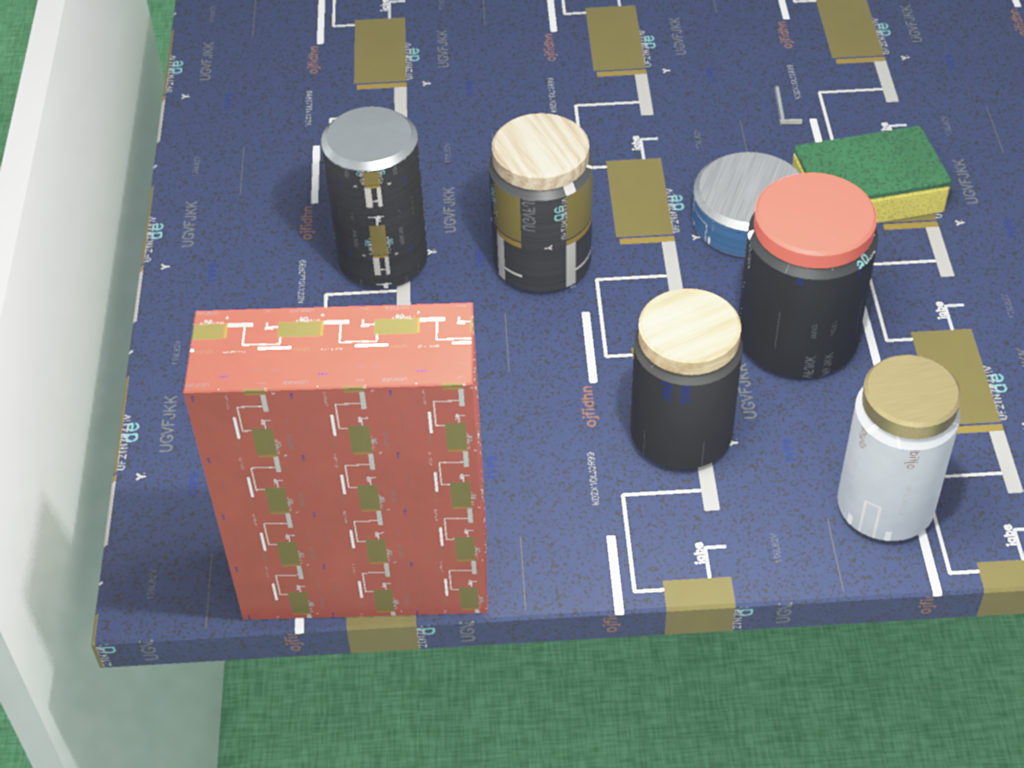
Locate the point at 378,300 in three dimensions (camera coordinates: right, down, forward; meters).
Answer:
(-0.097, -0.060, 1.214)

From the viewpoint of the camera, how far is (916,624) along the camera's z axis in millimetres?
1803

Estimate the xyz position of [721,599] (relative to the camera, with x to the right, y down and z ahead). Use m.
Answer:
(0.130, 0.133, 1.038)

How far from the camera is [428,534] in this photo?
97.2 centimetres

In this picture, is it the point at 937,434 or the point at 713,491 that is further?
the point at 713,491

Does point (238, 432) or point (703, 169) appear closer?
point (238, 432)

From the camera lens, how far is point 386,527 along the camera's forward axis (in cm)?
96.6

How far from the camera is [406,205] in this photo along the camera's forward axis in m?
1.167

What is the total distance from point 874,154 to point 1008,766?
2.435 ft

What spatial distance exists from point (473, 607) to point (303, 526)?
0.423 ft

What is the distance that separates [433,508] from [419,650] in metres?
0.872

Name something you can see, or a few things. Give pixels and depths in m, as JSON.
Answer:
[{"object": "hex key", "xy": [781, 110], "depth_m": 1.335}, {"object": "can", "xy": [375, 196], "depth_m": 1.148}]

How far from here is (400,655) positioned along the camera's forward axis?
1793 millimetres

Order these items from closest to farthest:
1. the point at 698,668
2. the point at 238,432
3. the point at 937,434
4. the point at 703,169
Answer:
the point at 238,432 < the point at 937,434 < the point at 703,169 < the point at 698,668

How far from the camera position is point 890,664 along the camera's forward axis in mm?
1771

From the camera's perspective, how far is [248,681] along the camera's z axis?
1.777 metres

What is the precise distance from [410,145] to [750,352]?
10.75 inches

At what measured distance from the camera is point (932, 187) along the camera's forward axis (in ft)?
4.053
